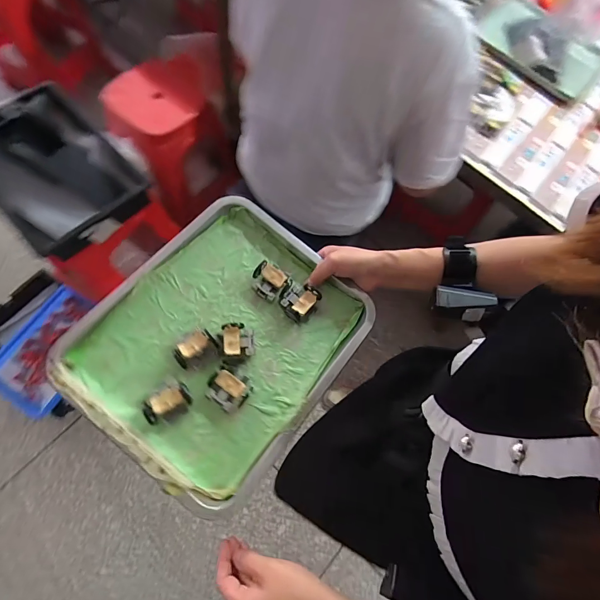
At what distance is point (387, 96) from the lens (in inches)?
21.29

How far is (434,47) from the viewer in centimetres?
48.6

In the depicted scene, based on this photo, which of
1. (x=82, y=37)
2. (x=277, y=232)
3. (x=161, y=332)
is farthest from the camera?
(x=82, y=37)

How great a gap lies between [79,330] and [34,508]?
1.206 meters

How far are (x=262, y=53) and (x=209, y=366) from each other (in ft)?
1.896

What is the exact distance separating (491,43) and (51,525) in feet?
6.493

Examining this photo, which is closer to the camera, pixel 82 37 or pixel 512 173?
pixel 512 173

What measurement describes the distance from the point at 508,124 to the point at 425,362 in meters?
0.712

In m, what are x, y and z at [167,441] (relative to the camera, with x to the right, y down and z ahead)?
(-0.145, 0.154, 0.377)

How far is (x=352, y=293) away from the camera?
0.455m

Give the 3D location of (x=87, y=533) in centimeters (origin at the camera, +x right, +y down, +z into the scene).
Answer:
(-71.9, 79.1, 117.1)

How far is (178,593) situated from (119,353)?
3.892 feet

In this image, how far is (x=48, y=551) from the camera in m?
1.125

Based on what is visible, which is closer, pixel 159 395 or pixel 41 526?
pixel 159 395

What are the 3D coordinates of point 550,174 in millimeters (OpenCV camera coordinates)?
(598, -300, 826)

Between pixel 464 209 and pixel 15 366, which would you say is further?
pixel 464 209

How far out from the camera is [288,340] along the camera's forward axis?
0.438 metres

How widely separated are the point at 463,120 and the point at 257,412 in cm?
57.1

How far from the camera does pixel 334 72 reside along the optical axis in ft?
2.138

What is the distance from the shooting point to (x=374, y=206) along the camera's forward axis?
2.893 ft

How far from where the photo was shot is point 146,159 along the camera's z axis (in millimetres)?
1163

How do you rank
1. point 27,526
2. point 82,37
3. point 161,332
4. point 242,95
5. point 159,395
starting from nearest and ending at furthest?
point 159,395, point 161,332, point 242,95, point 27,526, point 82,37

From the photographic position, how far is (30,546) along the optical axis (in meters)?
1.120
